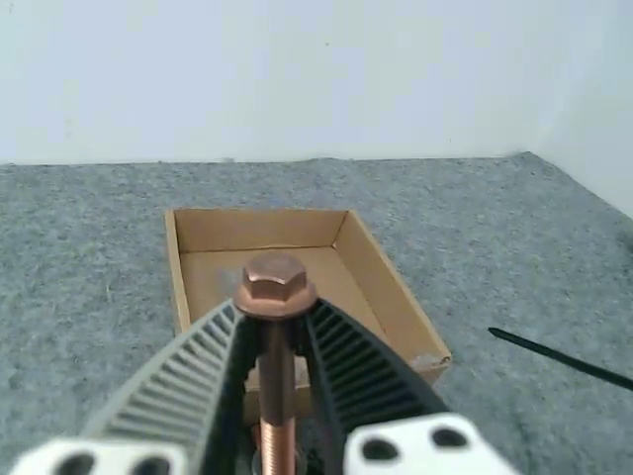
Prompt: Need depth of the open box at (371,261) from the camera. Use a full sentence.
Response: The distance from the camera to the open box at (371,261) is 343 millimetres.

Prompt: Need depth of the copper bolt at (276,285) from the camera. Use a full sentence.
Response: The distance from the camera to the copper bolt at (276,285) is 103 millimetres.

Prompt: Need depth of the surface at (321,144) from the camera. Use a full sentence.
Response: The distance from the camera to the surface at (321,144) is 516 millimetres.

